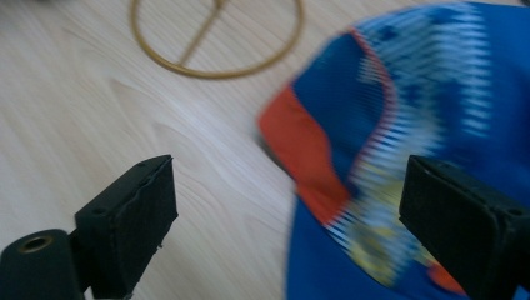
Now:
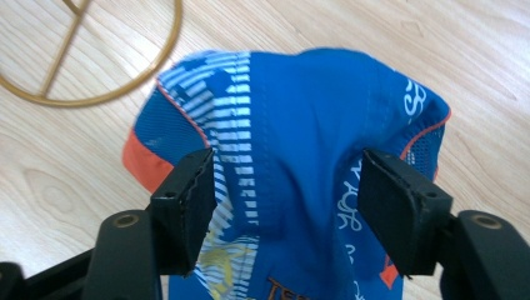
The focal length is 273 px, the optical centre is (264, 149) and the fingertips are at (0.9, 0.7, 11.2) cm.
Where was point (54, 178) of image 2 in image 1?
[182, 135]
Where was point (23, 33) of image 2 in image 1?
[169, 18]
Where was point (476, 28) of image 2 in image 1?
out of view
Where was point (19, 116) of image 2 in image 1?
[157, 80]
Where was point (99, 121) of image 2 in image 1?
[227, 93]
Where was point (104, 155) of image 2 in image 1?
[229, 122]
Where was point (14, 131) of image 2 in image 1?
[151, 92]
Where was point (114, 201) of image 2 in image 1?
[234, 162]
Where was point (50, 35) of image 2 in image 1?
[191, 22]
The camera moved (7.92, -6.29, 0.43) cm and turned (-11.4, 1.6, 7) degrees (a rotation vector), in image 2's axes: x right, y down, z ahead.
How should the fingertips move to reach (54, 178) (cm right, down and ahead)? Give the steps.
Match in image 1: (182, 135)
Lens distortion: small
With the camera's turn undone = (182, 135) rotated by (11.4, -1.6, -7) degrees = (167, 90)
Shift in x = 167 - 54 = 113 px
Pixels from centre = 167 - 264 = -97 px
Depth = (focal length * move right - pixels from centre * move ahead) / shift = (273 * 7.92 - (-97) * 0.43) / 113 = (2162.16 - (-41.71)) / 113 = 2203.87 / 113 = 19.5 cm
Right of the camera ~ -15.2 cm
Down from the camera ~ 2.1 cm
From the fingertips = (right, down, depth) - fingertips = (-15.2, 2.1, 19.5) - (0.9, 0.7, 11.2) = (-16.1, 1.4, 8.3) cm
If I closed now, would that point be between the fingertips? no
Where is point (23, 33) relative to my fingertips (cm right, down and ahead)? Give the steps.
Match in image 1: (169, 18)
Lens distortion: small
With the camera's turn undone = (169, 18) rotated by (11.4, -1.6, -7) degrees = (127, -43)
Shift in x = 127 - 23 = 104 px
Pixels from centre = 127 - 264 = -137 px
Depth = (focal length * move right - pixels from centre * move ahead) / shift = (273 * 7.92 - (-137) * 0.43) / 104 = (2162.16 - (-58.91)) / 104 = 2221.07 / 104 = 21.4 cm
Right of the camera ~ -19.1 cm
Down from the camera ~ -9.2 cm
From the fingertips = (right, down, depth) - fingertips = (-19.1, -9.2, 21.4) - (0.9, 0.7, 11.2) = (-20.0, -9.9, 10.2) cm
If I closed now, would that point be between the fingertips? no
